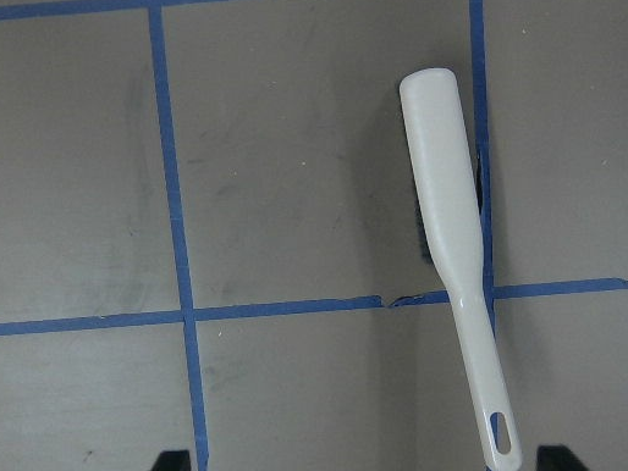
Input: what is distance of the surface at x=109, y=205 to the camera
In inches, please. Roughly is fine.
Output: 17 inches
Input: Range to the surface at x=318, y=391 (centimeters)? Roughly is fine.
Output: 45 centimeters
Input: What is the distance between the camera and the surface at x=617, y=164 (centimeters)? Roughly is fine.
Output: 43 centimeters
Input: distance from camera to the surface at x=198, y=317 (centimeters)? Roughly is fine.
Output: 45 centimeters
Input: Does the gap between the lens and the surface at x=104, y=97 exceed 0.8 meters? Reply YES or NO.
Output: NO
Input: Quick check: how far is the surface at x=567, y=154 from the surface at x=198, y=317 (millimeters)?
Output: 313 millimeters
